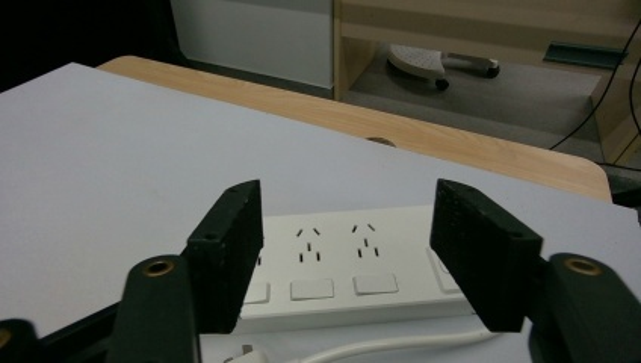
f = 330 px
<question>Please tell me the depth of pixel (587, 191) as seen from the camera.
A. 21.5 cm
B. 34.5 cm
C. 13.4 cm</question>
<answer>B</answer>
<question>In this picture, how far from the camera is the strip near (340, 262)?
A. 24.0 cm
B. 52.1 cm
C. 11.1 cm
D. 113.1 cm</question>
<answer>A</answer>
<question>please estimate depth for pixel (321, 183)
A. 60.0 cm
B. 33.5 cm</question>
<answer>B</answer>
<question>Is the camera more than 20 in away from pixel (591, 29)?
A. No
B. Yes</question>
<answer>B</answer>
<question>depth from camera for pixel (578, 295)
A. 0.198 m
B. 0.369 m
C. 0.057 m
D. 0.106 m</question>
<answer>C</answer>
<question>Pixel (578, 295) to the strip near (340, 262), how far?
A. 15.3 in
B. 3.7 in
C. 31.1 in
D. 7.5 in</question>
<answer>D</answer>
